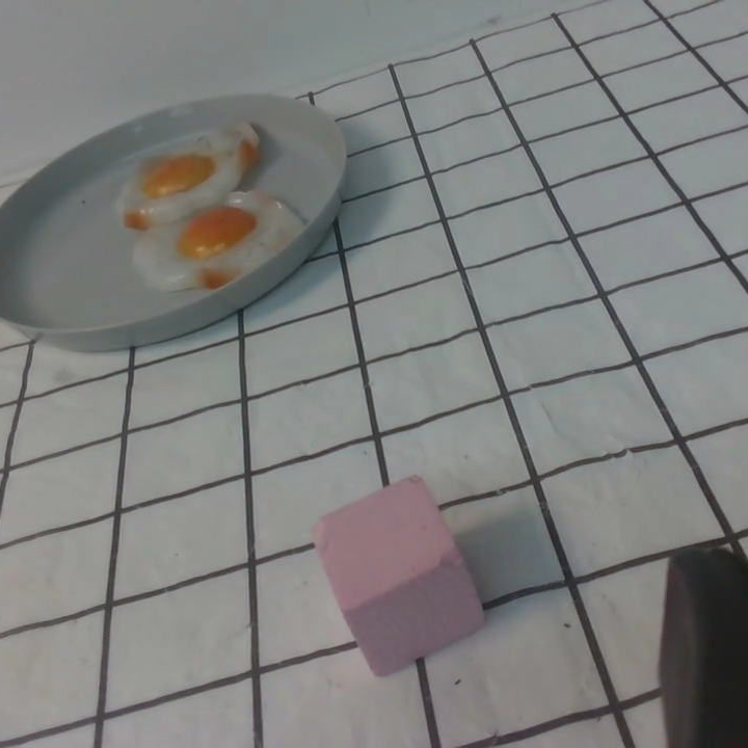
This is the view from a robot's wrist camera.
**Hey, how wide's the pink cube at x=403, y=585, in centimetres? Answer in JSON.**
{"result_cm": 3}

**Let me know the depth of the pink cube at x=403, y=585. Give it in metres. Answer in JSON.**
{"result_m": 0.24}

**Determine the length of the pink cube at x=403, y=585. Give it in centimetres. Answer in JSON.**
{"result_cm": 5}

